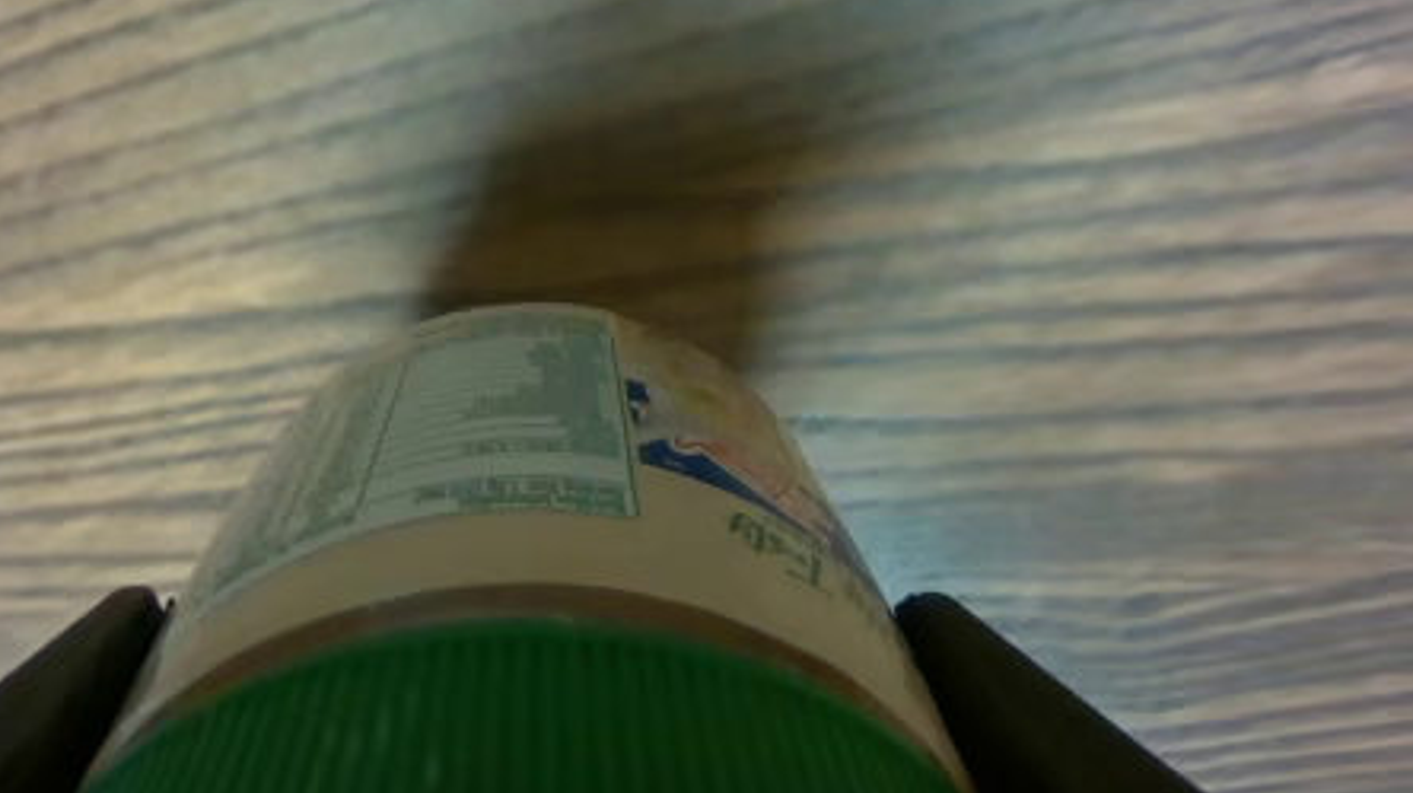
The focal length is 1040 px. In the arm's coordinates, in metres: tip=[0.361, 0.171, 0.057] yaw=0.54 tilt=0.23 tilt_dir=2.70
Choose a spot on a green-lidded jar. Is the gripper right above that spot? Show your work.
Green-lidded jar: at (533, 638)
Going straight down, the gripper lands at: (620, 401)
Offset right in the image ~ 0.002 m
Offset up in the image ~ 0.020 m, ignoring height (the point only appears below the landing spot because of the viewpoint)
Image right, in the arm's axes = (cos(yaw), sin(yaw)) = (cos(0.54), sin(0.54)) = (0.858, 0.514)
Image up, in the arm's axes = (-sin(yaw), cos(yaw)) = (-0.514, 0.858)
Move = offset right * image right + offset up * image up = 0.002 * (0.858, 0.514) + 0.020 * (-0.514, 0.858) = (-0.009, 0.018) m
Goal = tip + move = (0.361, 0.171) + (-0.009, 0.018) = (0.352, 0.189) m
Distance to move = sqrt((-0.009)**2 + 0.018**2) = 0.02012 m
Lined up (within 0.02 m)? 0.02012 >= 0.02, so no
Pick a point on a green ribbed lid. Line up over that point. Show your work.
Green ribbed lid: at (498, 734)
Going straight down, the gripper lands at: (620, 401)
Offset right in the image ~ 0.001 m
Offset up in the image ~ 0.018 m, ignoring height (the point only appears below the landing spot because of the viewpoint)
Image right, in the arm's axes = (cos(yaw), sin(yaw)) = (cos(0.54), sin(0.54)) = (0.858, 0.514)
Image up, in the arm's axes = (-sin(yaw), cos(yaw)) = (-0.514, 0.858)
Move = offset right * image right + offset up * image up = 0.001 * (0.858, 0.514) + 0.018 * (-0.514, 0.858) = (-0.008, 0.016) m
Goal = tip + move = (0.361, 0.171) + (-0.008, 0.016) = (0.353, 0.187) m
Distance to move = sqrt((-0.008)**2 + 0.016**2) = 0.018 m
Lined up before moving (within 0.02 m)? 0.018 < 0.02, so yes
